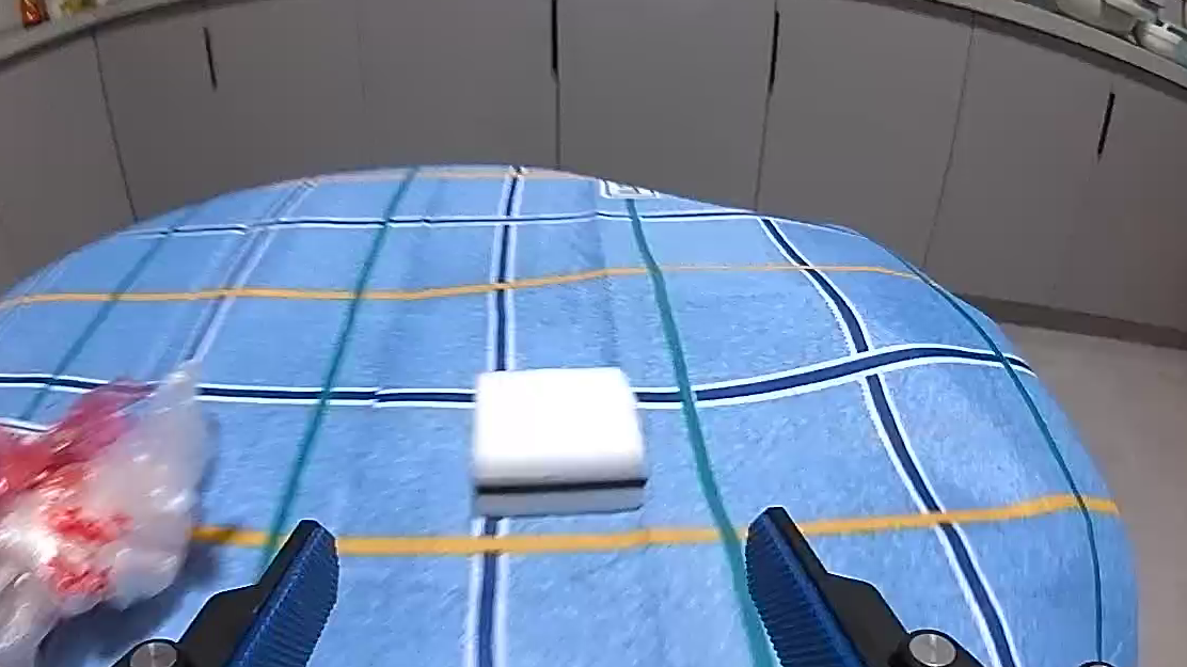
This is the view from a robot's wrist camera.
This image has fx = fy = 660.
* **estimated width of the white sponge @ (557, 440):** 2.2 inches
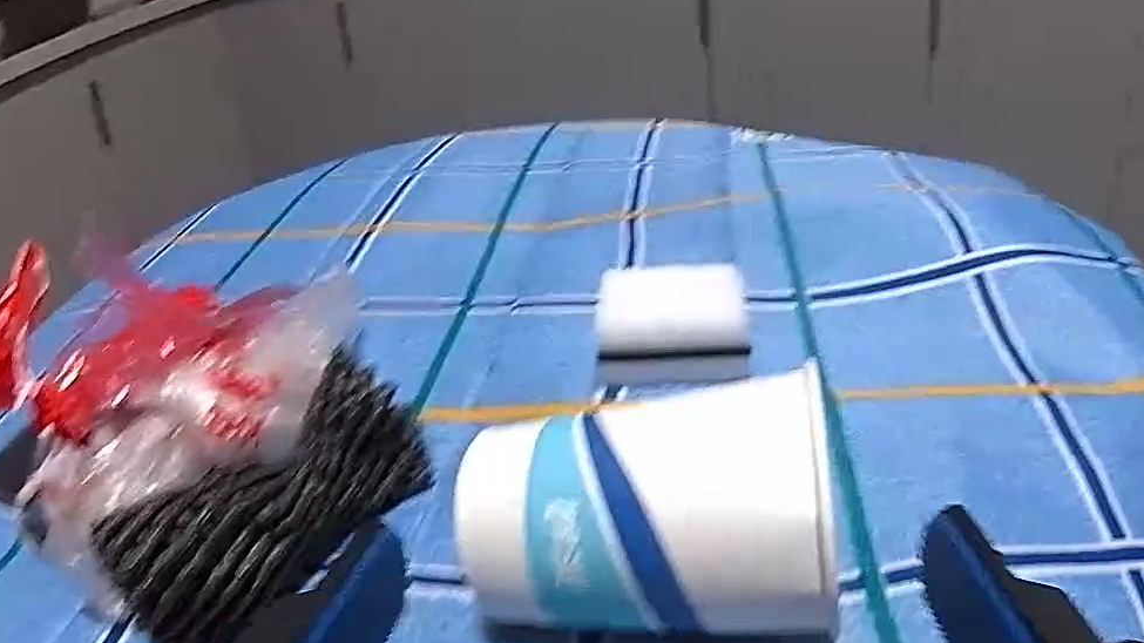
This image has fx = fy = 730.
* **estimated width of the white paper cup @ (688, 512):** 2.0 inches
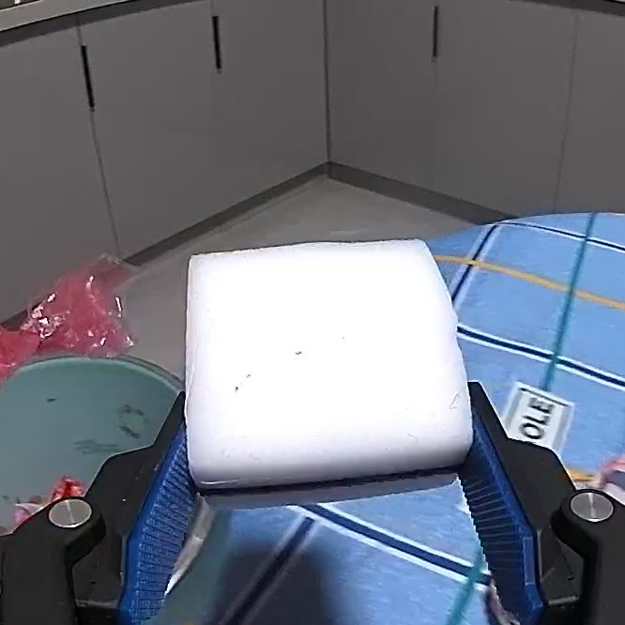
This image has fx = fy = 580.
* **estimated width of the white foam block @ (322, 358):** 2.1 inches
